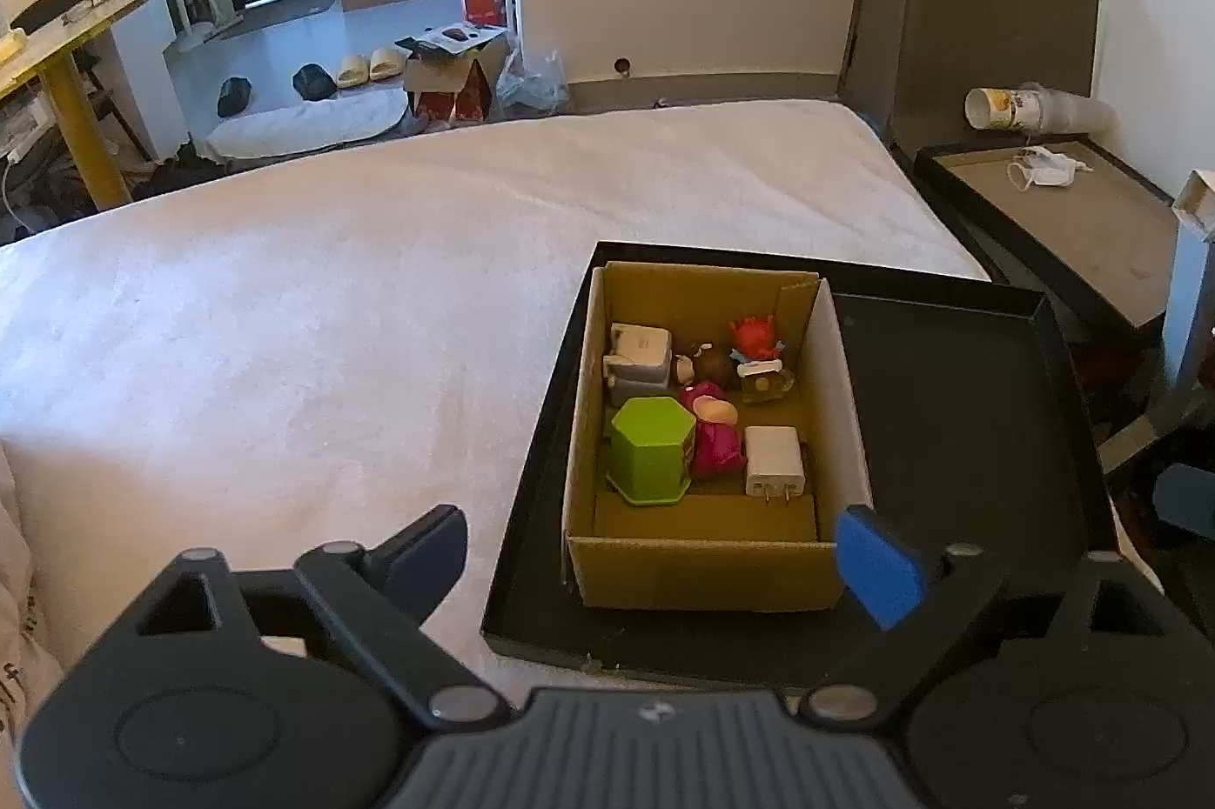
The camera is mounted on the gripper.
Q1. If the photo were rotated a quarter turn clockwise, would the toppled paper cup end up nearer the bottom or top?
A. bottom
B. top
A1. A.

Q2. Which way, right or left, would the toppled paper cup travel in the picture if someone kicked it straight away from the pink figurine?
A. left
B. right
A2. B.

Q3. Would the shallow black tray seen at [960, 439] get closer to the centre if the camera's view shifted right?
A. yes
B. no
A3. A.

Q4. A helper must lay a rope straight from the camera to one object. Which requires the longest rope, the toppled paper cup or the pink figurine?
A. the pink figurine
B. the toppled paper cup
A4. B.

